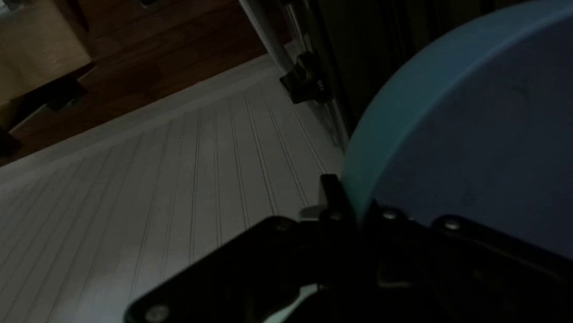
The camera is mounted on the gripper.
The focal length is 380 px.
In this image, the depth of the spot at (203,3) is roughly 44 in.
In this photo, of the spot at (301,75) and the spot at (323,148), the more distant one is the spot at (323,148).
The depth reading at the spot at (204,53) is 47 in.
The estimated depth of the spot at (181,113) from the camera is 41 in.
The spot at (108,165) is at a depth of 37 in.
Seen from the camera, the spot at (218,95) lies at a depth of 41 in.
